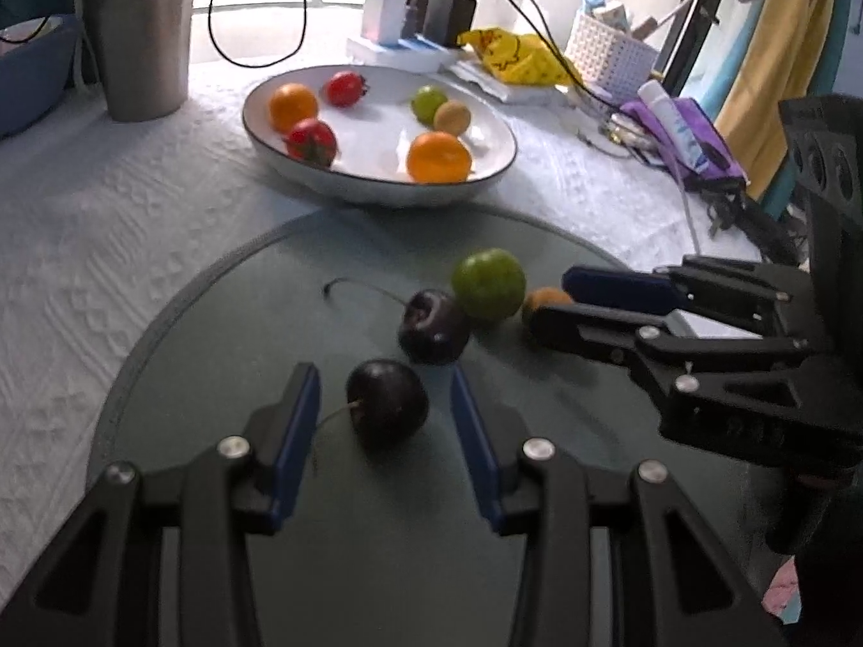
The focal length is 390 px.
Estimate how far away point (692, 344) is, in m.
0.093
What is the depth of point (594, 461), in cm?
13.0
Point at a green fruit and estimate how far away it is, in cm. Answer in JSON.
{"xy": [488, 281], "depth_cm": 15.4}
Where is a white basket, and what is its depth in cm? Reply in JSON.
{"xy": [609, 59], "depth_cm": 37.2}
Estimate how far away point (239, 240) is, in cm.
18.1
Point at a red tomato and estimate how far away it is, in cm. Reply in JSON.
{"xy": [347, 85], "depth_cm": 26.7}
